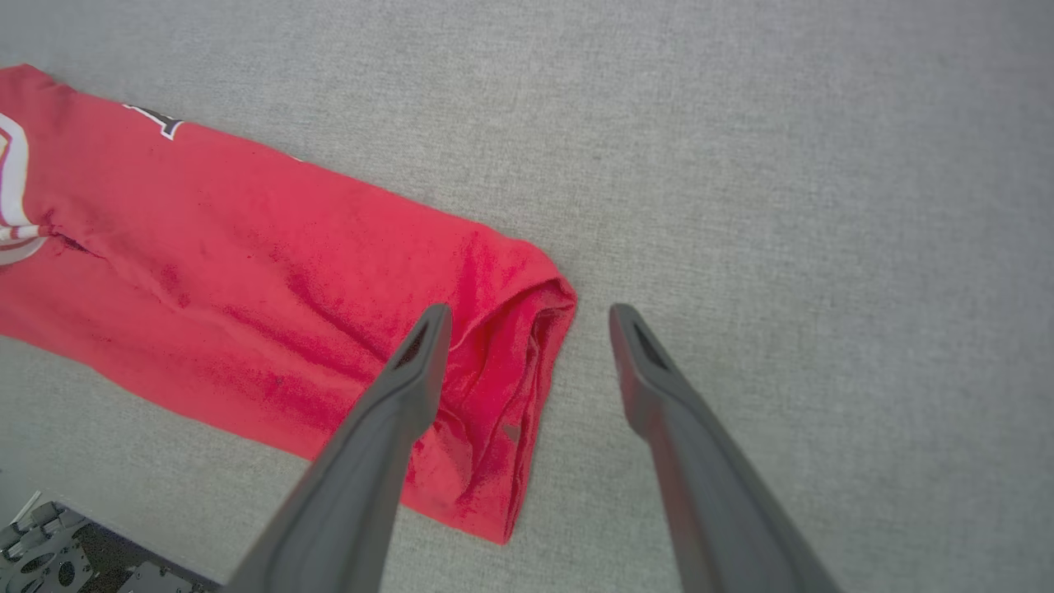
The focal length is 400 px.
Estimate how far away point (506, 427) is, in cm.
16.5
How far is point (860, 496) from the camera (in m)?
0.144
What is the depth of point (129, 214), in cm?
21.4
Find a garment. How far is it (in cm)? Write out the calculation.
Location: (217, 270)
Opposite edges: (211, 424), (305, 163)
Span in the image = √((305 - 211)² + (424 - 163)²) = 277 px
Physical span ≈ 13.6 cm
Distance = focal length · physical span / span in the image = 400 · 13.6 / 277 = 19.6 cm
